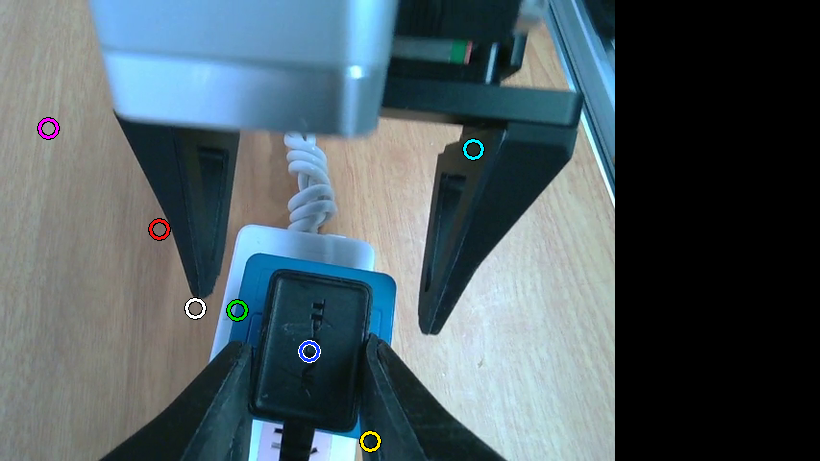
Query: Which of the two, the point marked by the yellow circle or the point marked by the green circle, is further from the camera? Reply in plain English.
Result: The point marked by the green circle is farther.
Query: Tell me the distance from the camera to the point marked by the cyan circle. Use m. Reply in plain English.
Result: 0.117m, roughly.
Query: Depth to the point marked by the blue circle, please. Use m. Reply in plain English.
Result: The point marked by the blue circle sits about 0.089m away.
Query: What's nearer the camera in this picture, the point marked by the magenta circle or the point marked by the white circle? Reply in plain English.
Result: The point marked by the white circle is the nearer one.
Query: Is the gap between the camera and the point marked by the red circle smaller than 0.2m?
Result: no
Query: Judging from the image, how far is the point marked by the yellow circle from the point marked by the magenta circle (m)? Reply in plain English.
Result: Roughly 0.299m in a straight line.
